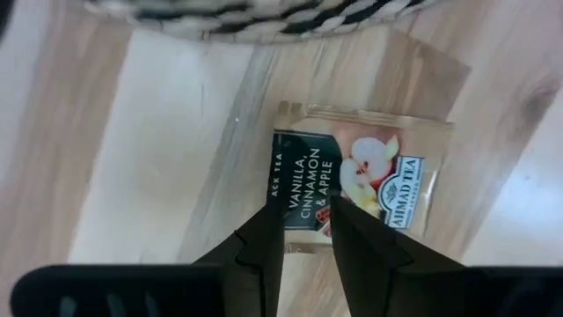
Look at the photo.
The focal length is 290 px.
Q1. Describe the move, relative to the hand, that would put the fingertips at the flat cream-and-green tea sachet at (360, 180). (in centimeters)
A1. To get to the flat cream-and-green tea sachet at (360, 180): 2.4 cm right, 0.5 cm up and 1.9 cm forward.

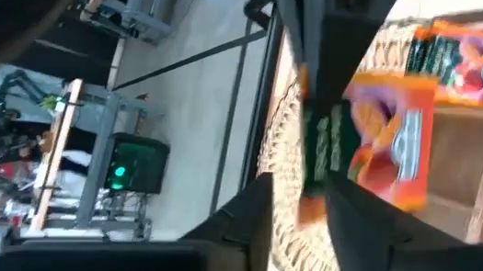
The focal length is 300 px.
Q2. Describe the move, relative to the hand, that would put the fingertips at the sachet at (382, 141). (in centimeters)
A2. To get to the sachet at (382, 141): 3.7 cm right, 0.8 cm up and 2.4 cm forward.

